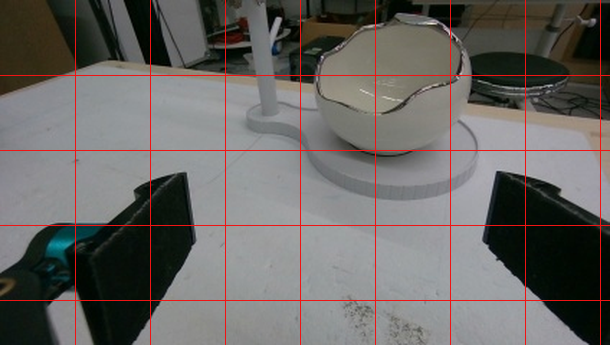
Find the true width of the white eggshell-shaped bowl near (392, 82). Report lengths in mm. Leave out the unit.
123

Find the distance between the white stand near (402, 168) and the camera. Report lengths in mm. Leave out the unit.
273

